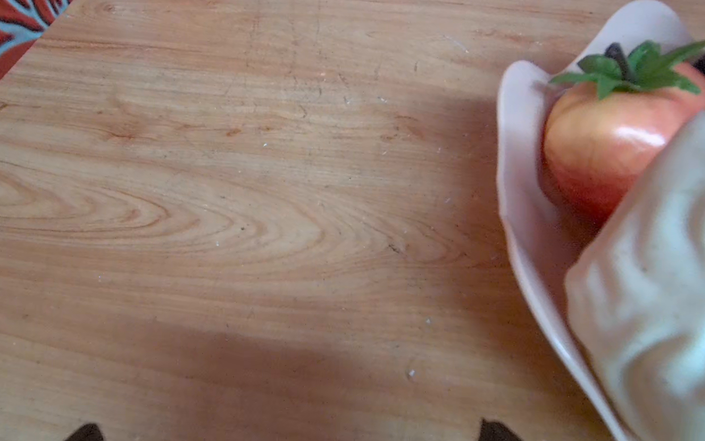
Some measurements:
Pixel [398, 209] sits 21.6 centimeters from the camera.
Measured from the camera, the bowl seen at [520, 228] is 14.7 centimeters away.
From where the picture was taken, pixel [666, 196] is about 10.0 centimeters away.
The estimated depth of pixel [5, 312] from the camera is 15.4 centimeters.
In camera coordinates, pixel [175, 289] has a depth of 17.3 centimeters.
The z-distance from the camera to pixel [175, 353] is 15.7 centimeters.
